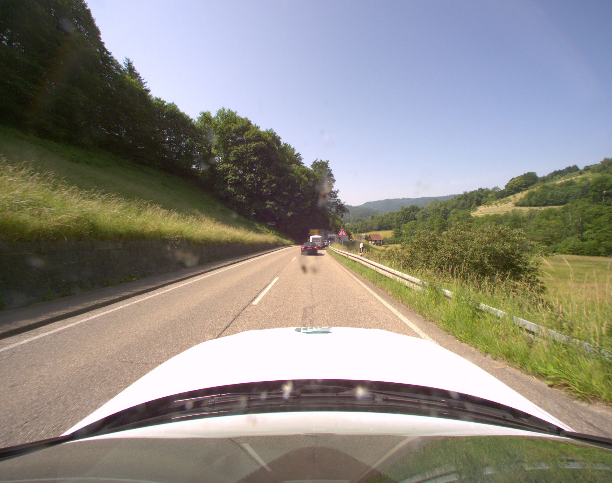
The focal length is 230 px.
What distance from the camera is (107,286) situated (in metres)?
7.45

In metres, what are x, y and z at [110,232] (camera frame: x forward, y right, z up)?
(8.01, -7.01, 0.25)

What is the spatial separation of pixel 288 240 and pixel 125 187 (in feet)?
108

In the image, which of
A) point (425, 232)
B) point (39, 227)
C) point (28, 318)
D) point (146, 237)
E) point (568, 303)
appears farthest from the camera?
point (568, 303)

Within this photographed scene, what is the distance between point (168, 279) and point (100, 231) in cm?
265

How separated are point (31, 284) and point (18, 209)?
201 centimetres

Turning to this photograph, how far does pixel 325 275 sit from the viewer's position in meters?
10.0

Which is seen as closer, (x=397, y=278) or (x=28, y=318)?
(x=28, y=318)

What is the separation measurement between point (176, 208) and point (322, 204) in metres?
42.0

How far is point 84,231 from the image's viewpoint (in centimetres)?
718

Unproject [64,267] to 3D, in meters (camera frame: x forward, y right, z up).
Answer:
(6.34, -6.81, -0.76)

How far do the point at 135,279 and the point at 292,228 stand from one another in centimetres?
4755

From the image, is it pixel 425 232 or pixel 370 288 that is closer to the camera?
pixel 370 288

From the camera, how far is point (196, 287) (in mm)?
7622

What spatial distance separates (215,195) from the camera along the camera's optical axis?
2310 inches

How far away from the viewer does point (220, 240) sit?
691 inches

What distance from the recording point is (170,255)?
36.9 ft

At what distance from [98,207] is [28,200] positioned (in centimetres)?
189

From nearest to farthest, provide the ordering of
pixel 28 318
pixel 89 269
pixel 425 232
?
pixel 28 318, pixel 89 269, pixel 425 232

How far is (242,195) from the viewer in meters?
53.5

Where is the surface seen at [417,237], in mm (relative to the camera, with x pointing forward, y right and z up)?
(12521, 5880, 146)

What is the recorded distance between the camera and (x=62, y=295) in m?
6.12

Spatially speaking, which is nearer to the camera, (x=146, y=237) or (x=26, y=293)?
(x=26, y=293)
